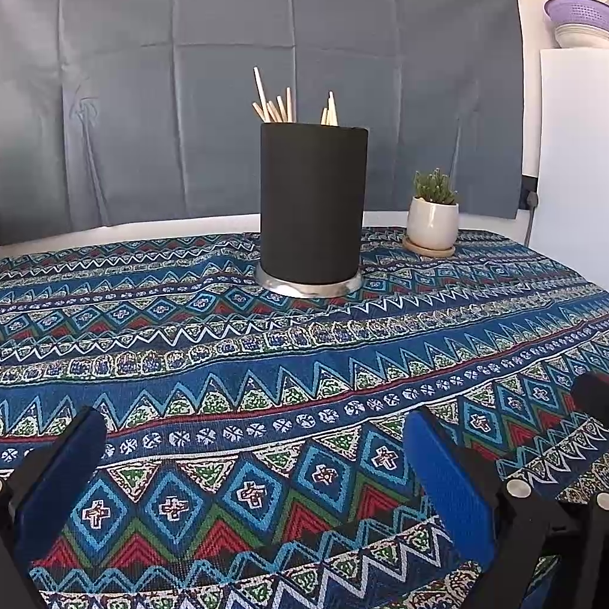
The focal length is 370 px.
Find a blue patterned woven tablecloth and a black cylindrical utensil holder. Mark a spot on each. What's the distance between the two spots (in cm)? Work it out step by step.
Blue patterned woven tablecloth: pixel (194, 372), depth ≈ 24.5 cm
Black cylindrical utensil holder: pixel (312, 204), depth ≈ 32.2 cm
Gap in the image plane ≈ 16.5 cm
Depth gap = 32.2 − 24.5 = 7.7 cm
Distance = √(gap in the image plane² + depth gap²) = √(16.5² + 7.7²) = 18.2 cm
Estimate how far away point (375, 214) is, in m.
0.684
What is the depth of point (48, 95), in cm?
48.8
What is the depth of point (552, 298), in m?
0.352
